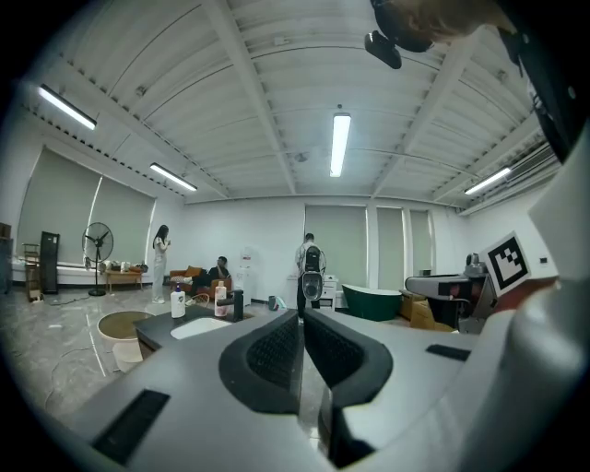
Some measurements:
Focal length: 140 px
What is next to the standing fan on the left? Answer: A table with items on it
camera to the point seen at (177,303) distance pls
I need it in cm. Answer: 56
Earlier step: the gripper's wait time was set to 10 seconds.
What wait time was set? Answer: The wait time was set to 10 seconds.
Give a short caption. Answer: Gripper view of a large white room
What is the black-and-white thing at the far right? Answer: A square fiducial marker
